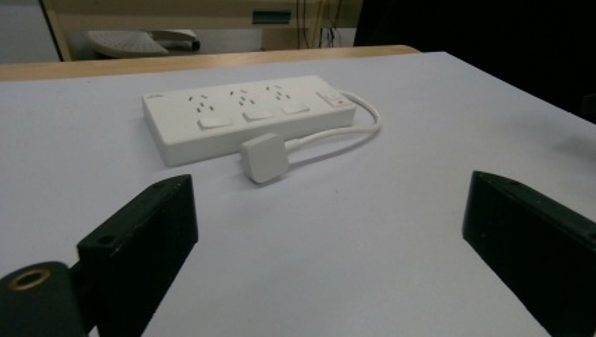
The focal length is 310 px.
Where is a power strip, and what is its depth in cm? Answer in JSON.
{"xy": [204, 120], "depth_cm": 27.8}
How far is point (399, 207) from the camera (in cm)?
27.4
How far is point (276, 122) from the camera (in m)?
0.301
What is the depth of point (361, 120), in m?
0.380
